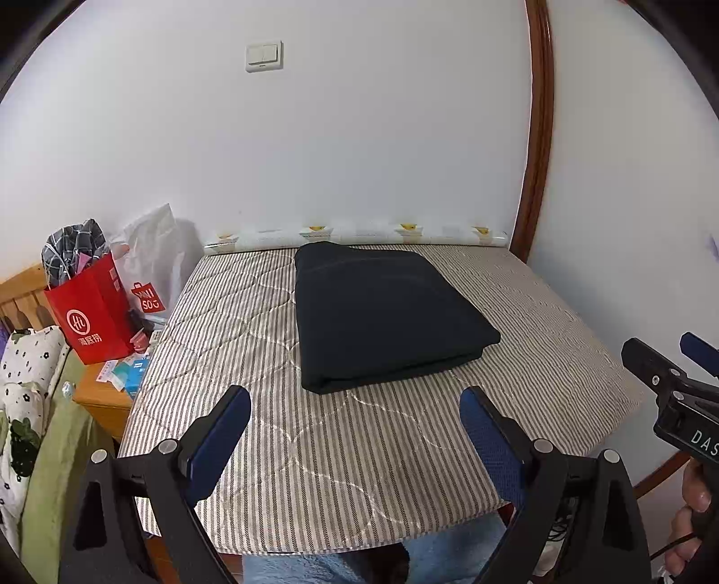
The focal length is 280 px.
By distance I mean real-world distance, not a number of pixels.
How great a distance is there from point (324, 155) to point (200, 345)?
0.51m

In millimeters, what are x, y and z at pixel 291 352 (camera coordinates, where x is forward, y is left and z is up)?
(398, 87, -67)

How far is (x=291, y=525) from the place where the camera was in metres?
0.20

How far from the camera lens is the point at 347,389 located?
13.53 inches

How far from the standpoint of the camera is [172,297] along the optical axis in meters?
0.61

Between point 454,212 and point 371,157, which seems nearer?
point 371,157

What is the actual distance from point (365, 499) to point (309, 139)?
0.70m

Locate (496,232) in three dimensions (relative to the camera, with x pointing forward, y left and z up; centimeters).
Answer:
(76.8, -46.2, 23.5)

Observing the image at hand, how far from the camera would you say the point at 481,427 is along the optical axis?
89 mm

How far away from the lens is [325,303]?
15.66 inches

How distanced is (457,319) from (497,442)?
31.2cm

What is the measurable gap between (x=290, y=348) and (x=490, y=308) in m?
0.39

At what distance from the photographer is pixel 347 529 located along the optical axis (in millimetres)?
202

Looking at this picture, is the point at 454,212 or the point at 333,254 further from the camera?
the point at 454,212

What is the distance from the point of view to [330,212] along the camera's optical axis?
69.5 centimetres

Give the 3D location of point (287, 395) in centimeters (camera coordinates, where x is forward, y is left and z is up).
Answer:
(33.1, 8.0, -11.1)

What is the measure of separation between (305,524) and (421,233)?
692mm

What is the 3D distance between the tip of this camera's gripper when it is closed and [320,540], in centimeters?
19.6

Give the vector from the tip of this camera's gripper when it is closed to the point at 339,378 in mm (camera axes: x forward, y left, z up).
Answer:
(190, 14, -49)

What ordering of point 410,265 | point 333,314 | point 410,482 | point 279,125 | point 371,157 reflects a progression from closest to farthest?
point 410,482
point 333,314
point 410,265
point 279,125
point 371,157

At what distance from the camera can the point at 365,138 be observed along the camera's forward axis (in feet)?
1.95

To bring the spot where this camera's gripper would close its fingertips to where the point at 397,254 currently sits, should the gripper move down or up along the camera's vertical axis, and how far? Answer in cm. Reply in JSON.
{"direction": "up", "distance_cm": 13.5}

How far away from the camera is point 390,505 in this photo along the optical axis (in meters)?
0.22

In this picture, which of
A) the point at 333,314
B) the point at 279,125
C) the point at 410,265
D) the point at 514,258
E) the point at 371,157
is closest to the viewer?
the point at 333,314

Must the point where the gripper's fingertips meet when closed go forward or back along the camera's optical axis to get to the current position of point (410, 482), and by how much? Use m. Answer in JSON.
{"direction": "forward", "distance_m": 0.114}

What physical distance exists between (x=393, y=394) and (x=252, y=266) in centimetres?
44.4

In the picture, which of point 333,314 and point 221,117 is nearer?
point 333,314
